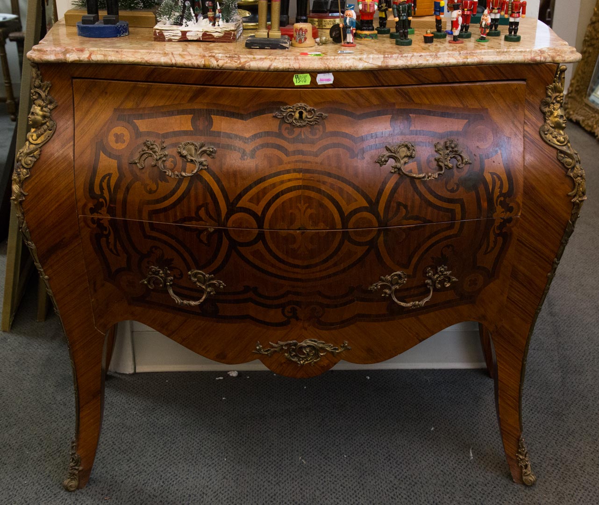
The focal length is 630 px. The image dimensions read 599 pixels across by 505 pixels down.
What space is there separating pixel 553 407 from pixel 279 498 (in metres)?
0.84

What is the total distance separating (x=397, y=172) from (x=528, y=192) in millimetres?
278

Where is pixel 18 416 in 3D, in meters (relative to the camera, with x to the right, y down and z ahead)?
(-0.78, 0.46, 1.75)

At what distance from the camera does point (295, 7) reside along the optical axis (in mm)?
1666

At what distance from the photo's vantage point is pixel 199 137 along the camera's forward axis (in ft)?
4.08

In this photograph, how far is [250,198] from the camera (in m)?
1.25

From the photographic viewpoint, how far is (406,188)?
49.2 inches

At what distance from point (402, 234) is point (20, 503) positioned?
110 centimetres

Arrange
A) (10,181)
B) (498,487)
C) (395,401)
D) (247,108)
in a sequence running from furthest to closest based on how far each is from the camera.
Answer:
(10,181) > (395,401) > (498,487) > (247,108)

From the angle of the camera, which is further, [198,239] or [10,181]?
[10,181]

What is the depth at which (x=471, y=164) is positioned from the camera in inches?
49.4

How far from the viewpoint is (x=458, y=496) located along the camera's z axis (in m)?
1.53

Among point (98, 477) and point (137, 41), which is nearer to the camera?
point (137, 41)

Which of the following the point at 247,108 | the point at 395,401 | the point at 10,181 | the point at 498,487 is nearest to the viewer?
the point at 247,108

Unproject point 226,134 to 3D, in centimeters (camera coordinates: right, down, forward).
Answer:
(-14, -23, 124)

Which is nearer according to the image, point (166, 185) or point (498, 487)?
point (166, 185)

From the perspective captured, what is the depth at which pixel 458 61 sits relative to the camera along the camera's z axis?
122 cm

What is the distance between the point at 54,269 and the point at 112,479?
1.92 feet

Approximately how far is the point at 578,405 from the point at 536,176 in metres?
0.85

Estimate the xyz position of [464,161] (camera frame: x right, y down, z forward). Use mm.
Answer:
(327, -181, 1248)

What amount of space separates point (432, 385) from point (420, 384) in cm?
3

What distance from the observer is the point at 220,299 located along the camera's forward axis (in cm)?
136

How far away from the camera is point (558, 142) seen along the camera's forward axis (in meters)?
1.27
